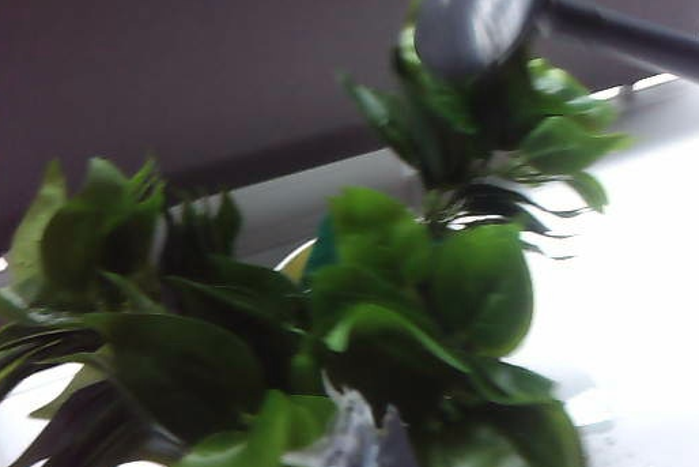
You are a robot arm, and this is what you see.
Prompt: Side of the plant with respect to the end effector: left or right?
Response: left

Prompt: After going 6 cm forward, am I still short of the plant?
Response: Yes.

